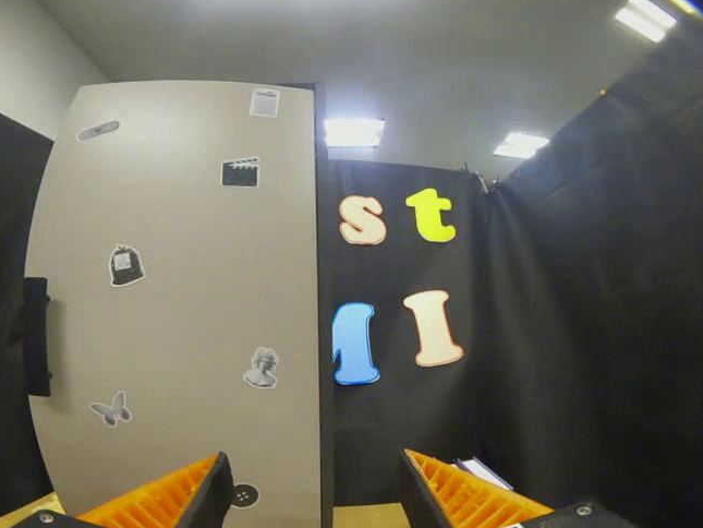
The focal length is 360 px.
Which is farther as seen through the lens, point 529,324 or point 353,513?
point 529,324

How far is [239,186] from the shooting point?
1.320 feet

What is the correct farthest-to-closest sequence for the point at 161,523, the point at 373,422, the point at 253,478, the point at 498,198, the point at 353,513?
the point at 498,198, the point at 373,422, the point at 353,513, the point at 253,478, the point at 161,523

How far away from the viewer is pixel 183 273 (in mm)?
356

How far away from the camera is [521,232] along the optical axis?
1144 millimetres

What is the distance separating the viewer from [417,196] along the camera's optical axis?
4.515ft

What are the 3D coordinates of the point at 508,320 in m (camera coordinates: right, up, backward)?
(0.526, -0.196, -1.061)

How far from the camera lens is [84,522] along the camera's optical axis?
47 millimetres

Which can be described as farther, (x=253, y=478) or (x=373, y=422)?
(x=373, y=422)

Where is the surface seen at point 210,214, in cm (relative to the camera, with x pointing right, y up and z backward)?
(-16.3, 6.9, -38.2)

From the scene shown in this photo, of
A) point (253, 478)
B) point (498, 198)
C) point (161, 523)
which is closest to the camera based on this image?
point (161, 523)

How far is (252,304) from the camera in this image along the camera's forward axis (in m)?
0.378

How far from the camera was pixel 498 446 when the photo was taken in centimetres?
88.7

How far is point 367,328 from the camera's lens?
1.070 meters

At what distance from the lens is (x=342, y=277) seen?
45.10 inches

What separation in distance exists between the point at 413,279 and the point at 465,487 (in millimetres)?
1096

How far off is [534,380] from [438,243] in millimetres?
642

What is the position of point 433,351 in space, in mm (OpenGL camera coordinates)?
(268, -312, -1063)

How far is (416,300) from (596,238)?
2.052 feet

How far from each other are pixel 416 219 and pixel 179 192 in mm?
1048

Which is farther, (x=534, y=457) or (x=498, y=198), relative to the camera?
(x=498, y=198)

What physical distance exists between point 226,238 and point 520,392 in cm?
98.3

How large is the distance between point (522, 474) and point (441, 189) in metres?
1.237
